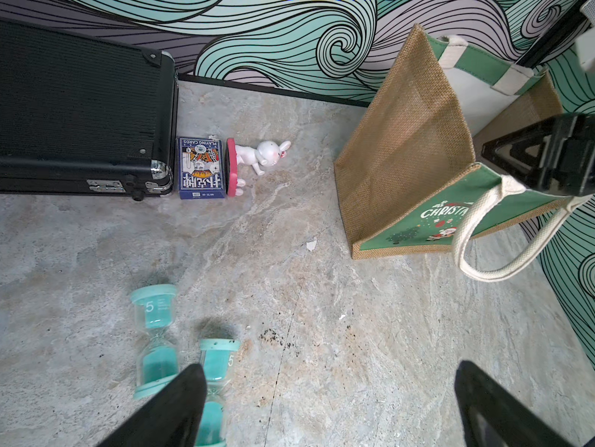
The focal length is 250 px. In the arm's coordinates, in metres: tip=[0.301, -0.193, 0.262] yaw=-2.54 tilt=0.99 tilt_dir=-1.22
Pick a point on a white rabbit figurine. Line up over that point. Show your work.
White rabbit figurine: at (261, 157)
Spot straight below the gripper: (256, 368)
Error right in the picture: about -0.031 m
Error up in the picture: about 0.273 m
Picture right, in the arm's axes = (cos(yaw), sin(yaw)) = (cos(-2.54), sin(-2.54)) = (-0.824, -0.566)
Picture up, in the arm's axes = (-sin(yaw), cos(yaw)) = (0.566, -0.824)
Move = error right * picture right + error up * picture up = -0.031 * (-0.824, -0.566) + 0.273 * (0.566, -0.824) = (0.180, -0.207) m
Goal = tip + move = (0.301, -0.193) + (0.180, -0.207) = (0.481, -0.400) m
Length of the move = sqrt(0.180^2 + (-0.207)^2) = 0.274 m
Lined up before the move (within 0.02 m)? 0.274 >= 0.02, so no
